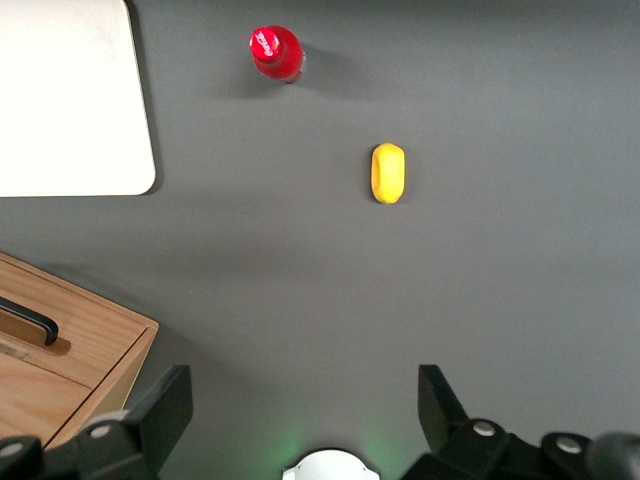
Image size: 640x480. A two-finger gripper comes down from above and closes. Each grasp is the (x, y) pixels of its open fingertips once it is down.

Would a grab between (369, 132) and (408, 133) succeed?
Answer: No

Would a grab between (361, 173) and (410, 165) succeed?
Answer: Yes

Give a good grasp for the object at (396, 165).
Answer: [[365, 172], [408, 171]]

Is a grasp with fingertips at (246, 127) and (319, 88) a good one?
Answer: No

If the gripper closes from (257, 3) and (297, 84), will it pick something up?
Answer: Yes

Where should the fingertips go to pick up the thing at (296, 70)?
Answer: [[264, 75], [284, 24]]

